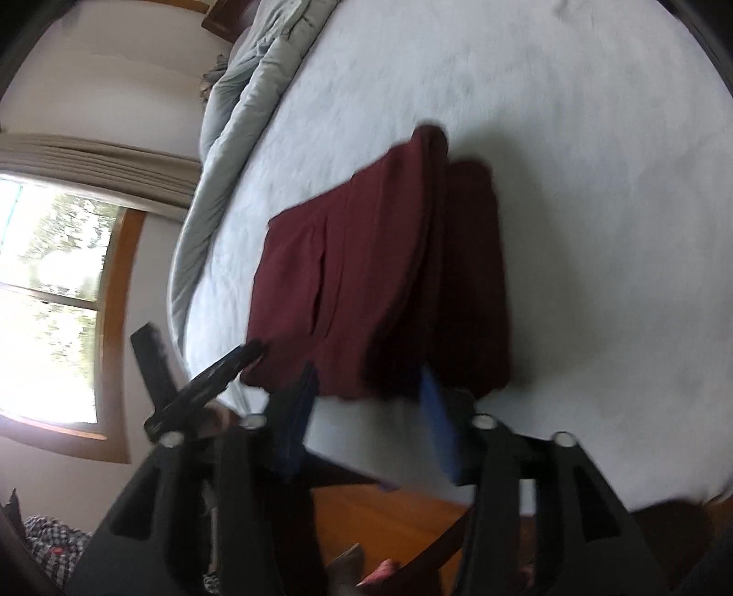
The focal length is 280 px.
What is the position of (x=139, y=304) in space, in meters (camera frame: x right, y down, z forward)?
(-1.244, 0.003, 1.155)

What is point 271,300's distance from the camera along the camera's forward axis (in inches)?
11.09

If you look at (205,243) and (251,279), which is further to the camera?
(205,243)

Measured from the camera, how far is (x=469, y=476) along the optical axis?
66mm

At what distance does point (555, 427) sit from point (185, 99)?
7.752ft

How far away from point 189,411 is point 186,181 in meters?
1.572

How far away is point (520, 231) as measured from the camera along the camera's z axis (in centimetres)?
16.1

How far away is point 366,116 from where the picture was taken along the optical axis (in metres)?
0.334

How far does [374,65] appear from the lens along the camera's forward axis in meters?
0.352

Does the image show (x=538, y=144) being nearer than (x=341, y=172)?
Yes

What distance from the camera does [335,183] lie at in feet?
1.168

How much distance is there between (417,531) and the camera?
0.647 m

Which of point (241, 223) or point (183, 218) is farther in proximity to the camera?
point (183, 218)

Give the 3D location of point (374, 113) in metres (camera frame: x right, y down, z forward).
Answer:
(0.009, -0.258, 0.320)

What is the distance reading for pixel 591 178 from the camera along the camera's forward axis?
0.402 feet

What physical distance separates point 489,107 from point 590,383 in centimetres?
22.8

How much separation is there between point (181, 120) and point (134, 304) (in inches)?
48.15
